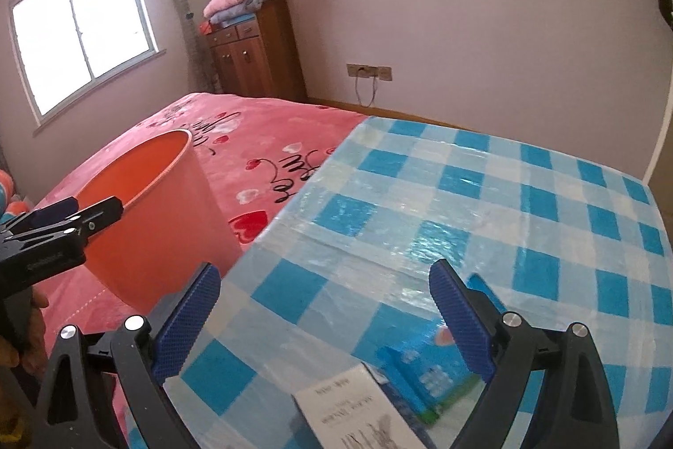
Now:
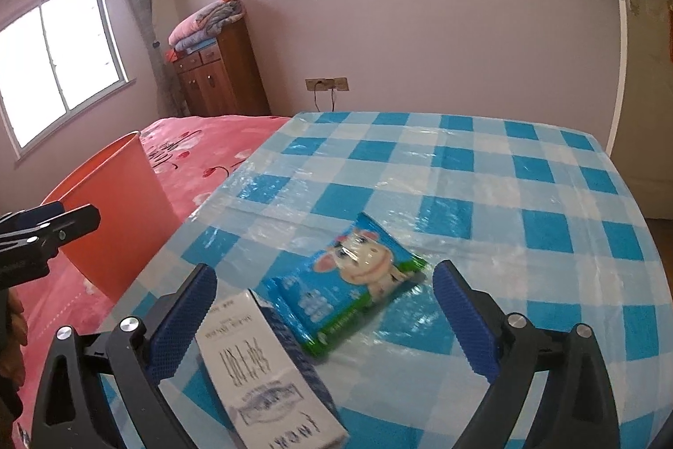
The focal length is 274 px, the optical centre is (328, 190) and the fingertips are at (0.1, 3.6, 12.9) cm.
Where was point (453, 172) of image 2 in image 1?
[541, 220]
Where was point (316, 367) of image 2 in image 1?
[427, 430]
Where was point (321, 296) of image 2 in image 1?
[442, 371]
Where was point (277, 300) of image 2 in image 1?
[394, 374]
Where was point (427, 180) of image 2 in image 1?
[519, 228]
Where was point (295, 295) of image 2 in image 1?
[415, 370]
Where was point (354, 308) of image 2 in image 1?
[471, 380]
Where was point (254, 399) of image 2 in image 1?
out of view
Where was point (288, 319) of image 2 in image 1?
[405, 393]
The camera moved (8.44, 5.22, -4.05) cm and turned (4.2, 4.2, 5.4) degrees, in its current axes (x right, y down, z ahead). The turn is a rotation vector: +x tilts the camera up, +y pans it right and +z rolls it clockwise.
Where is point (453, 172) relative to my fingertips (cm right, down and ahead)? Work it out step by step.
Same point in image 1: (541, 220)
Lens distortion: too large to triangulate
Estimated depth ≈ 30.4 cm
Right of the camera ≈ 15.0 cm
Down from the camera ≈ -2.1 cm
From the fingertips = (right, down, depth) − fingertips = (15.0, -2.1, 30.4) − (0.1, 3.6, 12.9) = (14.9, -5.7, 17.5) cm
Between the fingers? no
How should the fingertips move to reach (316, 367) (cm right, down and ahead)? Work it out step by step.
Same point in image 1: (427, 430)
Lens distortion: too large to triangulate
Estimated depth ≈ 16.1 cm
Right of the camera ≈ -0.8 cm
Down from the camera ≈ 12.3 cm
From the fingertips = (right, down, depth) − fingertips = (-0.8, 12.3, 16.1) − (0.1, 3.6, 12.9) = (-0.9, 8.7, 3.2) cm
Between the fingers? no
